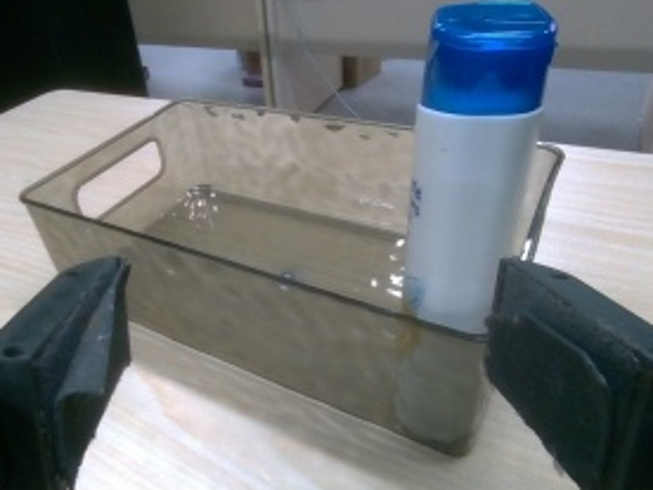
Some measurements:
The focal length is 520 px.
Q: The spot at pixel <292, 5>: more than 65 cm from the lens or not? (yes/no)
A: Yes
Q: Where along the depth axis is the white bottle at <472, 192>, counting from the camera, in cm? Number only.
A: 15.7
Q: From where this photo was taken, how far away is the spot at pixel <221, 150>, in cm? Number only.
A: 39.1
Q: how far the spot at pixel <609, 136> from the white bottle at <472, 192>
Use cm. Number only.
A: 192.0
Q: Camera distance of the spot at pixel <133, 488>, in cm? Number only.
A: 21.6
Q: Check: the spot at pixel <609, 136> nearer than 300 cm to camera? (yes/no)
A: Yes
